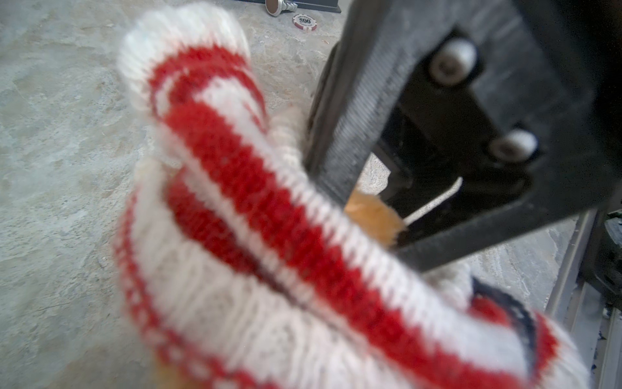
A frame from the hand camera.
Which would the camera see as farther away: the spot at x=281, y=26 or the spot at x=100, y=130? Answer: the spot at x=281, y=26
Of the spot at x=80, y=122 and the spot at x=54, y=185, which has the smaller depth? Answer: the spot at x=54, y=185
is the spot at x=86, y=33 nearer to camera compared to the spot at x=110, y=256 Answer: nope
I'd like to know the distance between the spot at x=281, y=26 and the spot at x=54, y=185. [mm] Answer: roughly 340 mm
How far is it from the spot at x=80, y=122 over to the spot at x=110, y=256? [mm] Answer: roughly 134 mm
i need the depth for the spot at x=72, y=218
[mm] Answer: roughly 165 mm
